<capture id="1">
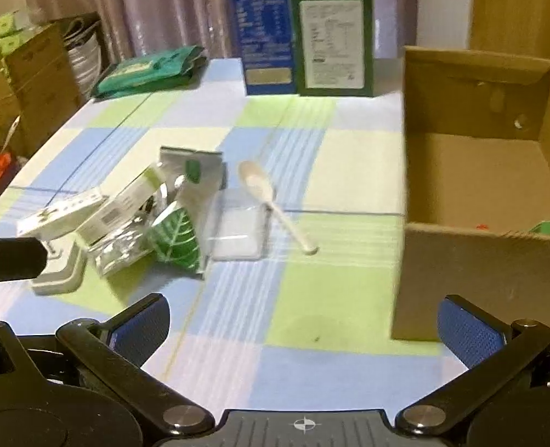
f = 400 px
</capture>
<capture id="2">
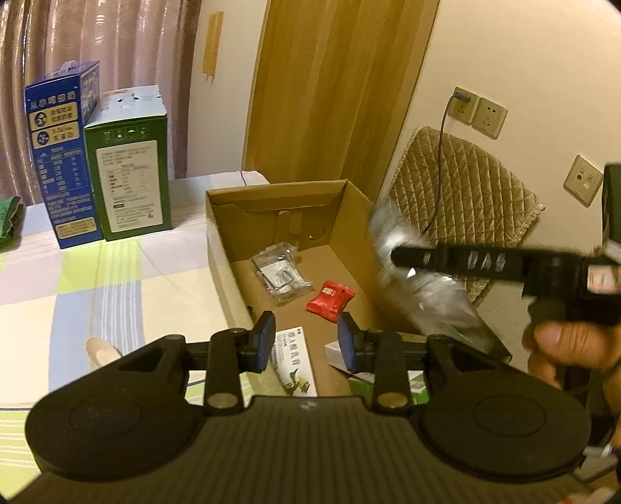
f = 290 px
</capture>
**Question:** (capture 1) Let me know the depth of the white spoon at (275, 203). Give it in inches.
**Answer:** About 18.5 inches.

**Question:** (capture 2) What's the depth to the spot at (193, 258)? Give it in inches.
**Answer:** About 16.6 inches.

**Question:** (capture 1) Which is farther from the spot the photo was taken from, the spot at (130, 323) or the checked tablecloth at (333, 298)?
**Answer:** The checked tablecloth at (333, 298).

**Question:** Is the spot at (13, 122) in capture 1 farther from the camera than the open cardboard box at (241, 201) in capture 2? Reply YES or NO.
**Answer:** YES.

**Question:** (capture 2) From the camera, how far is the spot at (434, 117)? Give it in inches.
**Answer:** About 28.6 inches.

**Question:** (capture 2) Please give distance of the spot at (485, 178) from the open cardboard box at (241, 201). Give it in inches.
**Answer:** About 22.5 inches.

